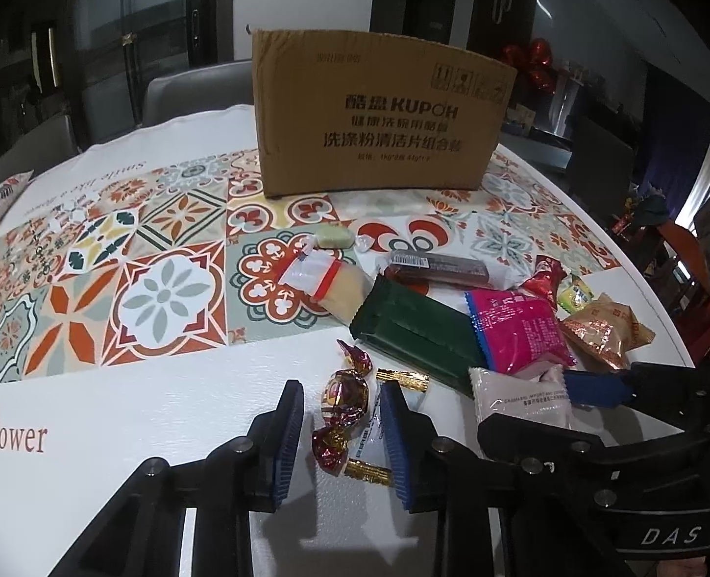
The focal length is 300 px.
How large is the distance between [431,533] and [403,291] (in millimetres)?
132

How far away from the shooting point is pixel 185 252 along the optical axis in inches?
7.92

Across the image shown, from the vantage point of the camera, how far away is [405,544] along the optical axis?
0.094m

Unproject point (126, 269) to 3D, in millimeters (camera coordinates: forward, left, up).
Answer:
(185, 177, 19)

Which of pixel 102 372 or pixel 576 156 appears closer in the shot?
pixel 102 372

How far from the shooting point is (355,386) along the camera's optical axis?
0.128 meters

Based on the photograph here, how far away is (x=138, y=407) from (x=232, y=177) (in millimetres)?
244

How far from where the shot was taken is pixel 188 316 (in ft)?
0.535

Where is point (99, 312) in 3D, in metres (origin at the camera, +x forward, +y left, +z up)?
(0.156, 0.180, -0.013)

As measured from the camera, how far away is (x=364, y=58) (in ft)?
0.577

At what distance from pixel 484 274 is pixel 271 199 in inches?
7.38

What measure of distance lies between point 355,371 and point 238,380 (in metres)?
0.060

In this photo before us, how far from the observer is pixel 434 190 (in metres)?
0.295

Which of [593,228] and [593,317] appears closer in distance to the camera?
[593,317]

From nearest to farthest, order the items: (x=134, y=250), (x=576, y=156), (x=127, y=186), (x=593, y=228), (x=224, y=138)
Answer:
(x=134, y=250), (x=127, y=186), (x=593, y=228), (x=224, y=138), (x=576, y=156)

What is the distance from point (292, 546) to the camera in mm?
90

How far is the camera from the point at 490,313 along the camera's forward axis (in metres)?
0.160
